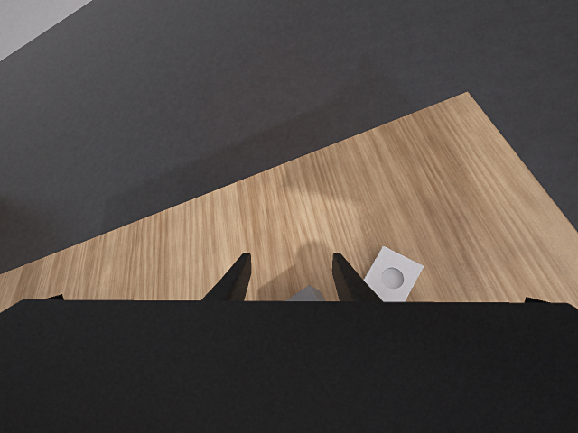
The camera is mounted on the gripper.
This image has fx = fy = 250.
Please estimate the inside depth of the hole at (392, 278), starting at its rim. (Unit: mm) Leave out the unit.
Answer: 5
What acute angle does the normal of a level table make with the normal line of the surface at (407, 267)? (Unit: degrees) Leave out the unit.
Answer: 0
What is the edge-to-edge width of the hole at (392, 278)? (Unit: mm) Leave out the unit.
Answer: 16
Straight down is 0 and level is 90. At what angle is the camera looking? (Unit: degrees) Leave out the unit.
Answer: 30
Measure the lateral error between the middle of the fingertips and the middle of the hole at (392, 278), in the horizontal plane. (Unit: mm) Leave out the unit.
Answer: 50
